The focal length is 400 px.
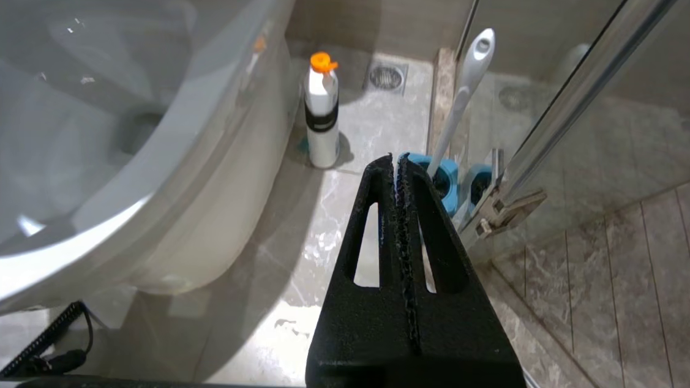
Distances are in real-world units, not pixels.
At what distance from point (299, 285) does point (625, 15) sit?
0.616m

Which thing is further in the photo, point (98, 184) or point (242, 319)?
point (242, 319)

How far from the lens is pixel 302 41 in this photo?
101.1 cm

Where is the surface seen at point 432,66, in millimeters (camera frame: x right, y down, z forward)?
(219, -325, 1001)

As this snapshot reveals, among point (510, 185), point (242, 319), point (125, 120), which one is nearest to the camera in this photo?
point (510, 185)

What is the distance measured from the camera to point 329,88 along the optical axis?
25.41 inches

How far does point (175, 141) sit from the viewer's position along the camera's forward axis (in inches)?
15.08

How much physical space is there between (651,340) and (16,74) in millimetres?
1065

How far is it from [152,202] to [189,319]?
0.408m

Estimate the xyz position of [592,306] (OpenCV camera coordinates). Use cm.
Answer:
(44.3, 20.3, 69.7)

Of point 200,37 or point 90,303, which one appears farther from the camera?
point 90,303

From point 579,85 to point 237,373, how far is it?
0.633 m

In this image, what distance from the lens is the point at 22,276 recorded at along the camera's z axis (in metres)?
0.315

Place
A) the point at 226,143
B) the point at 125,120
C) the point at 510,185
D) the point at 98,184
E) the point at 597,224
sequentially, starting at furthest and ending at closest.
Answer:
the point at 597,224, the point at 125,120, the point at 98,184, the point at 226,143, the point at 510,185

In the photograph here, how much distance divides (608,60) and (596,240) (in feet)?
2.055

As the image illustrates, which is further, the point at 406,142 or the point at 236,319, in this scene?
the point at 406,142

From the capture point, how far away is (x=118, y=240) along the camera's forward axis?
1.153ft

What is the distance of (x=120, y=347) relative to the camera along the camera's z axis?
674 millimetres

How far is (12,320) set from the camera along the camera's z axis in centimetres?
69.4

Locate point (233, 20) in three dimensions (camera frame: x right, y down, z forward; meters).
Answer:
(-0.131, -0.201, 0.459)

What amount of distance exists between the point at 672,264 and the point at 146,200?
912mm

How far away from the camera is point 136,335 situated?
2.244ft

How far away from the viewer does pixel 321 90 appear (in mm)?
643
